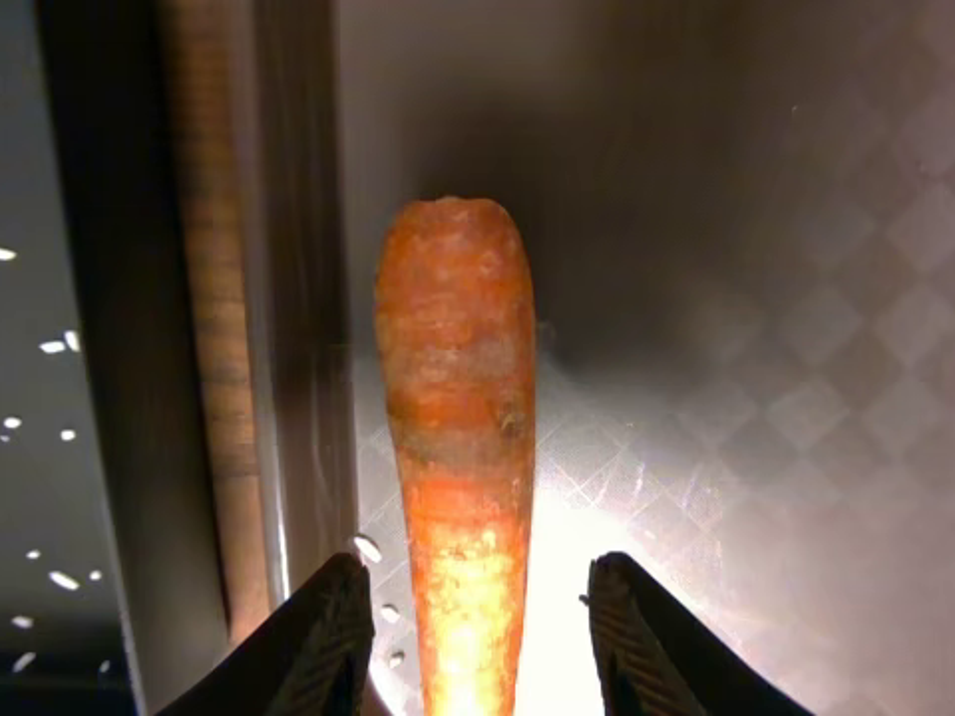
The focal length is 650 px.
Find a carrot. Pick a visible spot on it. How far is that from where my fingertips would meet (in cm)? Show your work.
Where the fingertips would meet: pixel (466, 588), depth ≈ 9.5 cm
Carrot: pixel (452, 287), depth ≈ 9.9 cm
Ahead = object depth − fingertip depth = 9.9 − 9.5 = 0.4 cm
Right of the fingertips ≈ -0.2 cm
Down from the fingertips ≈ -4.5 cm
Distance = √(ahead² + right² + down²) = √(0.4² + (-0.2)² + (-4.5)²) = 4.5 cm
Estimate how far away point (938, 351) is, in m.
0.12
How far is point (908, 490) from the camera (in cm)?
12.6
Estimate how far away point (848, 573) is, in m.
0.13
